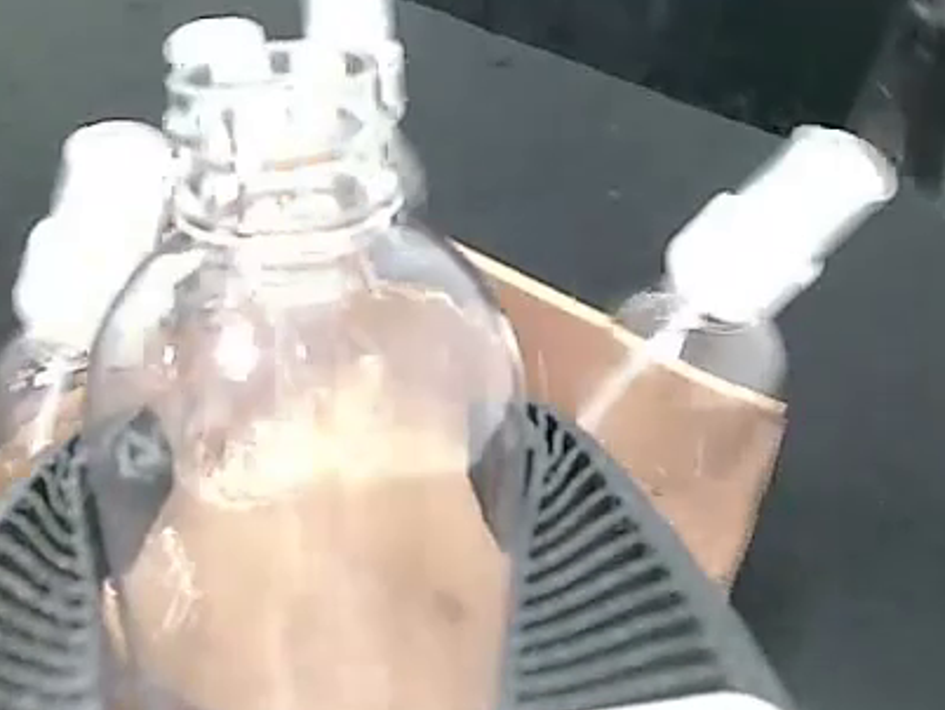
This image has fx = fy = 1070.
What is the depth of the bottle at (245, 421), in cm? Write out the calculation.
Physical size ≈ 4.4 cm
Endpoints: (87, 408), (504, 444)
Size in the image = sqrt((504 - 87)^2 + (444 - 408)^2) = 419 px
Depth = focal length * physical size / size in the image = 1070 * 4.4 / 419 = 11.2 cm
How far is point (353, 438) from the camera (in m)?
0.10
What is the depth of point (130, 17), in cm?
44.0
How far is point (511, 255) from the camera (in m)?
0.37
